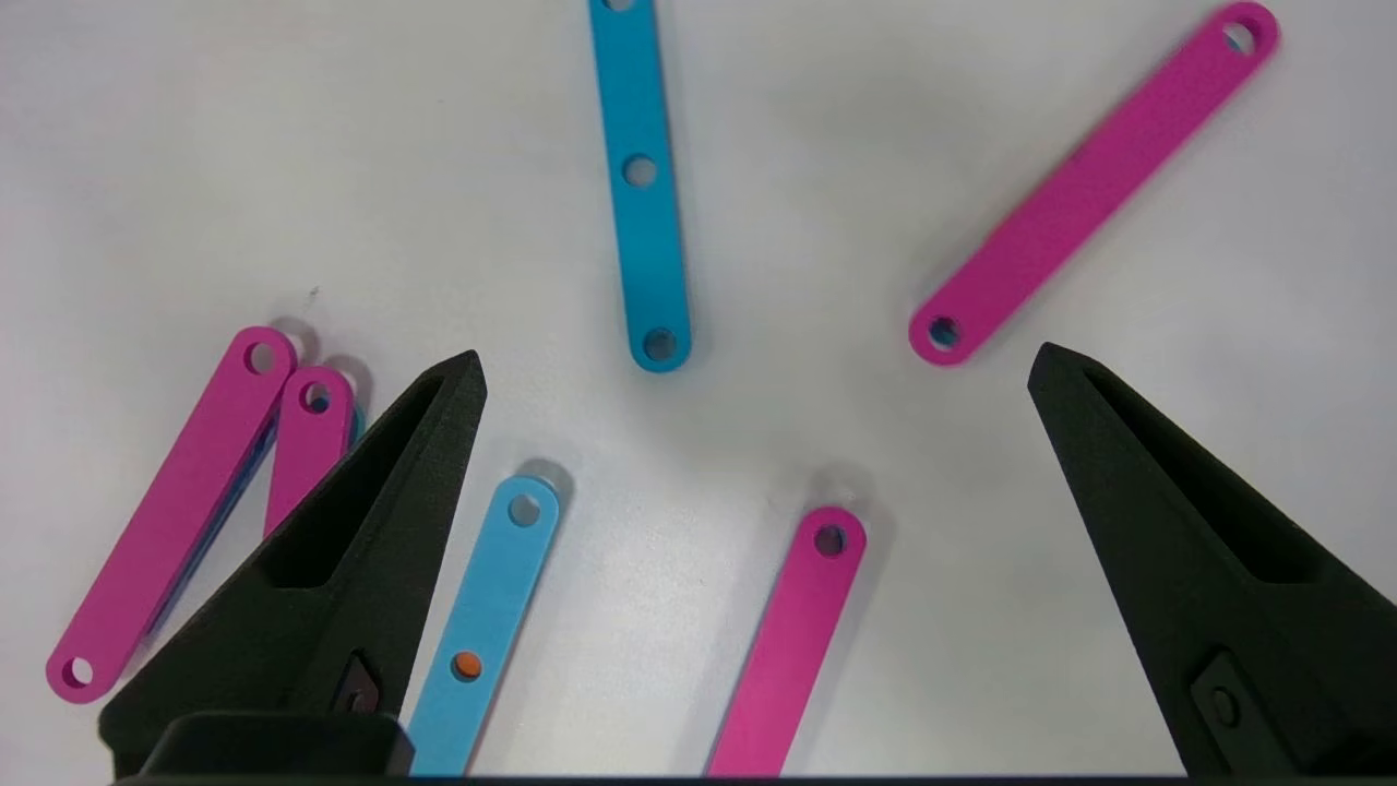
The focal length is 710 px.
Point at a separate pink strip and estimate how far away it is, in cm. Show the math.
Position in the image: (230, 418)
Edge pixels: (68, 700), (279, 332)
Apparent size = sqrt((279 - 68)^2 + (700 - 332)^2) = 424 px
Physical size ≈ 12.9 cm
Distance from the camera = focal length * physical size / apparent size = 710 * 12.9 / 424 = 21.6 cm
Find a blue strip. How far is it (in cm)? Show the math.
Position in the image: (647, 236)
Edge pixels: (611, 188), (674, 180)
Apparent size = sqrt((674 - 611)^2 + (188 - 180)^2) = 64 px
Physical size ≈ 1.8 cm
Distance from the camera = focal length * physical size / apparent size = 710 * 1.8 / 64 = 20.0 cm
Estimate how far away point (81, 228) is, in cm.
21.9
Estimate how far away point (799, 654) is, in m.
0.203
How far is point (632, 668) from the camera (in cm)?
21.7
